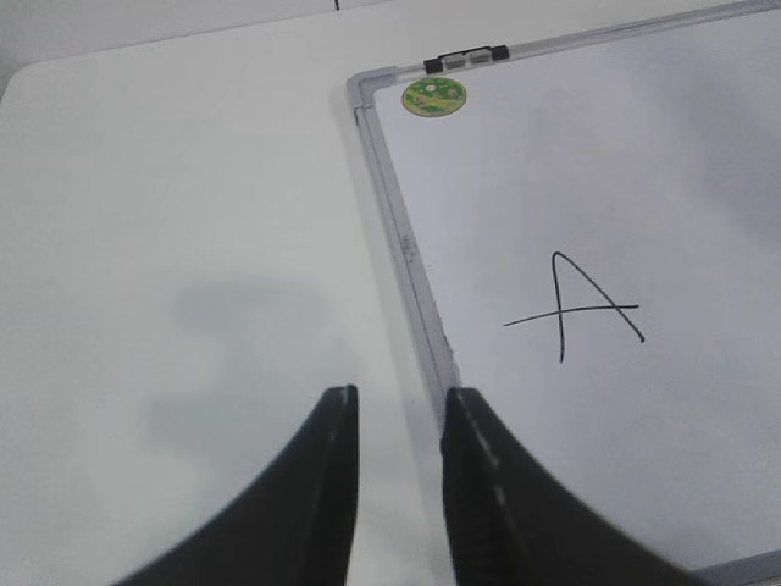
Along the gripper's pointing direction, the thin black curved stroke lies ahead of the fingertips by 253 millimeters.
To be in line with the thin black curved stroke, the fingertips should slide 138 millimeters right.
